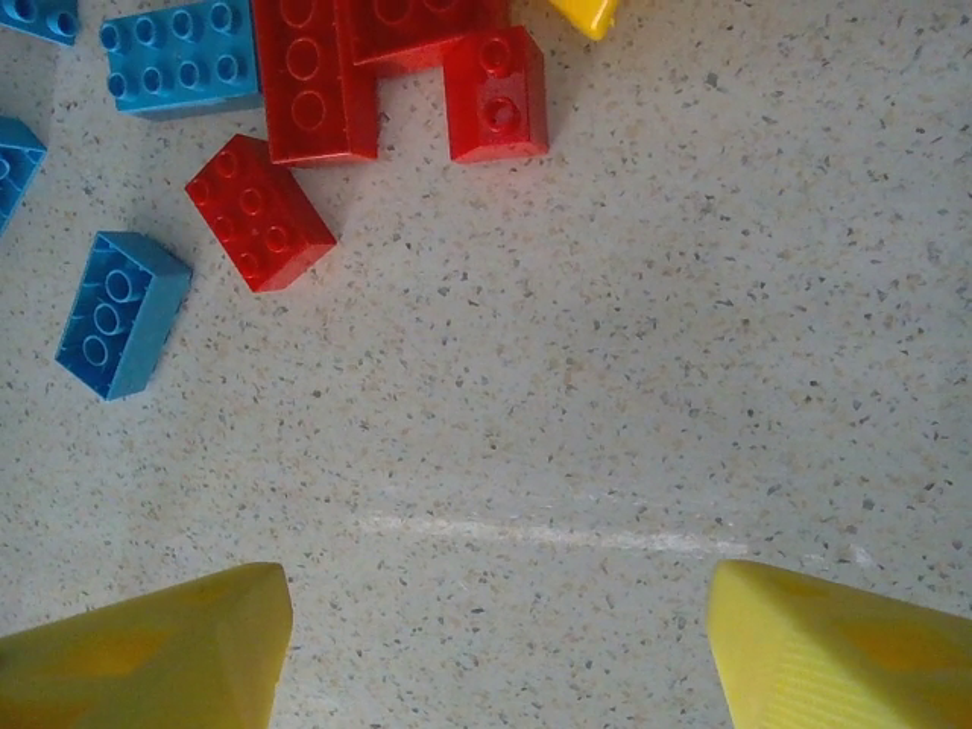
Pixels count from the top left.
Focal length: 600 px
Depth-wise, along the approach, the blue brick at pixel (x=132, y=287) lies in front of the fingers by 0.155 metres.
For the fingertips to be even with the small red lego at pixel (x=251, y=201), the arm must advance 0.147 metres.
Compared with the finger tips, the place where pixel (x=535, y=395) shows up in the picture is higher.
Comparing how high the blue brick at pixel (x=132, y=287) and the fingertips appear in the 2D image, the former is higher.
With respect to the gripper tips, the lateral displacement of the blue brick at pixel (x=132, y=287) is 0.143 metres left.
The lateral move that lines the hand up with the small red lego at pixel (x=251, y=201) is 0.086 metres left.
